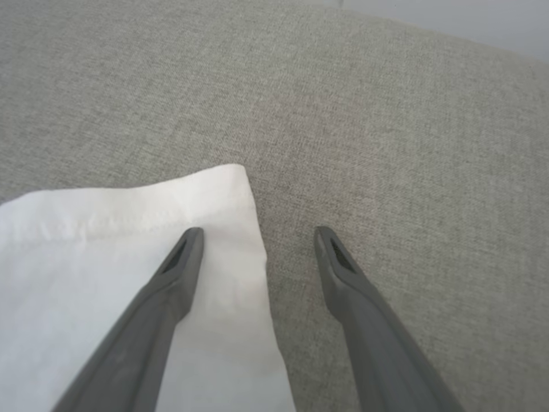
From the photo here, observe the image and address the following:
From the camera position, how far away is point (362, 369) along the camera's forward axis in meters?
0.070

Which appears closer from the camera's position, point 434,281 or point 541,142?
point 434,281

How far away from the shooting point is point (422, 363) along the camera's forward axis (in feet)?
0.205

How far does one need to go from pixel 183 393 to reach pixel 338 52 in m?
0.151

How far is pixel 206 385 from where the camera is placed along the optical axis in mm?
81

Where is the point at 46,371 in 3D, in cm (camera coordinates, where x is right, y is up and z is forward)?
(-6.8, -4.9, 7.9)

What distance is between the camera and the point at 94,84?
0.119 m

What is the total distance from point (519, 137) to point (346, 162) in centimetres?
7.9

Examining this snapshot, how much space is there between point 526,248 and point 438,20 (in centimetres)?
24.6

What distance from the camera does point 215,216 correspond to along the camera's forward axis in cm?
9.9

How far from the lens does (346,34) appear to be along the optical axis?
0.461 ft

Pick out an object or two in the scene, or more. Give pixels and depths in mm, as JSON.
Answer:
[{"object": "white sleeve", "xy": [91, 269], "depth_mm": 90}]

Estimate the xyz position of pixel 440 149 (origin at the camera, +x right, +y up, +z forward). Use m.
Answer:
(0.067, 0.023, 0.114)

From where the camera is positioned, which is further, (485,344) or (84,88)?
(84,88)

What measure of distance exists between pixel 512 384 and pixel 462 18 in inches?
11.34

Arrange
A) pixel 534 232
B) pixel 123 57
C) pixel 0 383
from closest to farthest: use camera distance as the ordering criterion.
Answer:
1. pixel 0 383
2. pixel 534 232
3. pixel 123 57

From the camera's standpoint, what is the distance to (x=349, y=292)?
80 mm

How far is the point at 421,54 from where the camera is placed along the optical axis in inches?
5.40
